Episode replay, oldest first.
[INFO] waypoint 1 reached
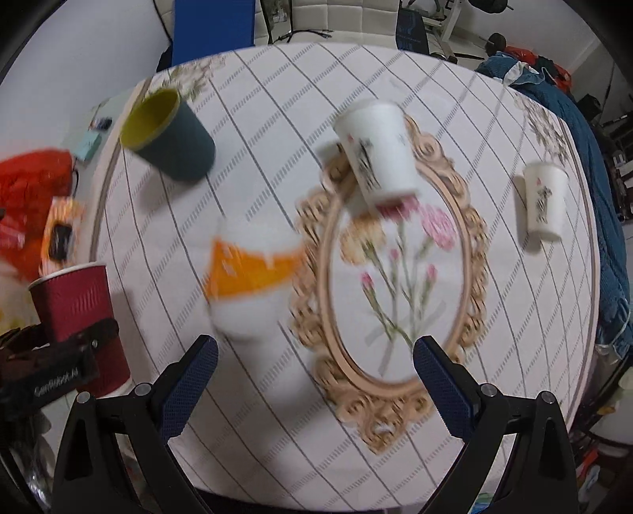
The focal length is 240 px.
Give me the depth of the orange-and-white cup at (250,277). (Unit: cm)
17.3 centimetres
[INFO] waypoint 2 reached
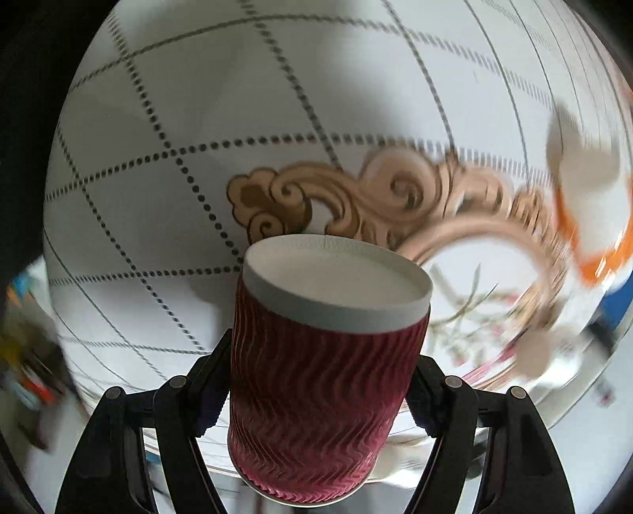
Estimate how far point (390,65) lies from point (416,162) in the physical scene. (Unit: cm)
5.9 centimetres
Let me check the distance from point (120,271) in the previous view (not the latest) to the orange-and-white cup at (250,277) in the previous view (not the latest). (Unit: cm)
23.1 centimetres
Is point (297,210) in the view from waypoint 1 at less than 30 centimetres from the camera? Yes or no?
yes
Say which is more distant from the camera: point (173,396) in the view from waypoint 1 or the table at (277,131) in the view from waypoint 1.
the table at (277,131) in the view from waypoint 1
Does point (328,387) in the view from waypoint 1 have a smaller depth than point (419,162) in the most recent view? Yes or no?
no
